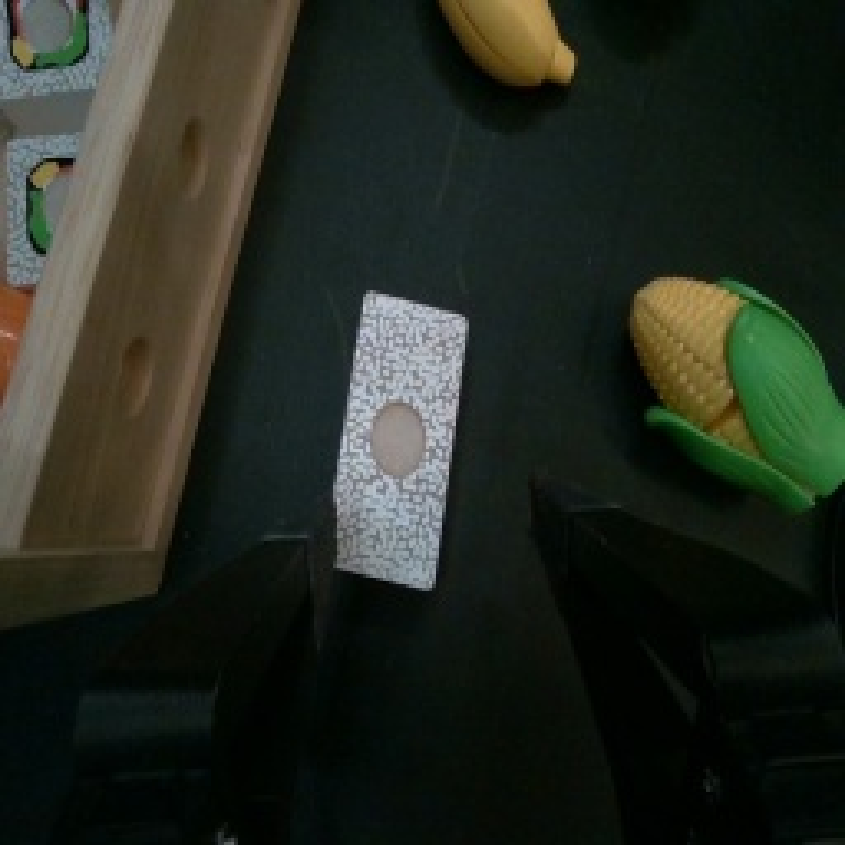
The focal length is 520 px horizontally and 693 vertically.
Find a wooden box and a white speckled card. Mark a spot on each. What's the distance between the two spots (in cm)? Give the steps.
Wooden box: pixel (150, 302), depth ~ 15.0 cm
White speckled card: pixel (397, 440), depth ~ 17.8 cm
Offset in the image plane ~ 7.7 cm
Depth offset = 17.8 - 15.0 = 2.8 cm
Straight-line distance = sqrt(offset in the image plane**2 + depth offset**2) = sqrt(7.7**2 + 2.8**2) = 8.2 cm
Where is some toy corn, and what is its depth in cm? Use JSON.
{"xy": [744, 381], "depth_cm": 16.5}
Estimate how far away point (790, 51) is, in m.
0.227
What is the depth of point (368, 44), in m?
0.217
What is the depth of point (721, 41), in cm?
22.6
